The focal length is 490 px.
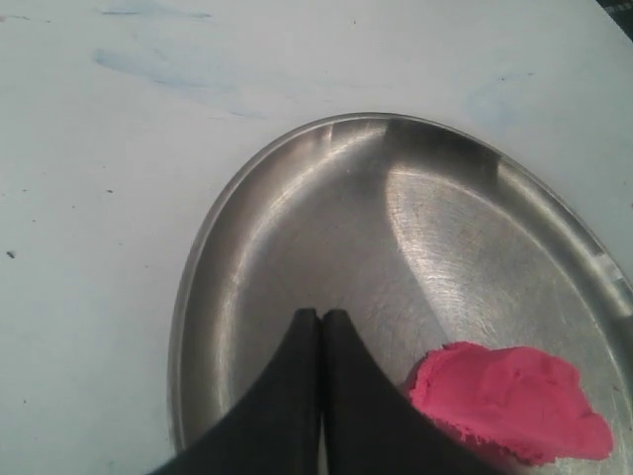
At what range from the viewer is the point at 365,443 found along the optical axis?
0.215 ft

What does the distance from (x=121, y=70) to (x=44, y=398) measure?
0.14 m

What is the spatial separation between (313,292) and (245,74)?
125 mm

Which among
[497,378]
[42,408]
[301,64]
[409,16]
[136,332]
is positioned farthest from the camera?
[409,16]

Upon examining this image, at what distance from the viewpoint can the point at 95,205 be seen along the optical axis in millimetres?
184

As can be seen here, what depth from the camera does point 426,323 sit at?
8.51 inches

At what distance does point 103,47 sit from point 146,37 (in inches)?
0.92

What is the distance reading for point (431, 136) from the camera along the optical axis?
0.878 ft

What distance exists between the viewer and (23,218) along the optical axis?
171 millimetres

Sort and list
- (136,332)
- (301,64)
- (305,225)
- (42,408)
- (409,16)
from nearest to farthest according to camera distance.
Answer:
(42,408) → (136,332) → (305,225) → (301,64) → (409,16)

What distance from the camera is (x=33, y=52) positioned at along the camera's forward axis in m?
0.21

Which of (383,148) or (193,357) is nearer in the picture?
(193,357)

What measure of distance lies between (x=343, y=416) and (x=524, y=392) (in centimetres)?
14.4

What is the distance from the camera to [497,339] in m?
0.23

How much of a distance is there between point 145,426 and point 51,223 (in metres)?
0.08

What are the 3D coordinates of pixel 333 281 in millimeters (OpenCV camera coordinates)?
(8, 28, 206)

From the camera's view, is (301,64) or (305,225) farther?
(301,64)

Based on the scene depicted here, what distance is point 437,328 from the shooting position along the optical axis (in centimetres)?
21.7

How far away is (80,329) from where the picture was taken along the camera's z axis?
0.16 metres

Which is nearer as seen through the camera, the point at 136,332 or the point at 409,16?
the point at 136,332

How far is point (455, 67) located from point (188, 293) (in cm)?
26.9

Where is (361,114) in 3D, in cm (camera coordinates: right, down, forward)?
(2.3, -5.1, 24.5)

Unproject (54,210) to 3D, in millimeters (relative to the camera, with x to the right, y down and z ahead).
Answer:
(-94, -2, 177)
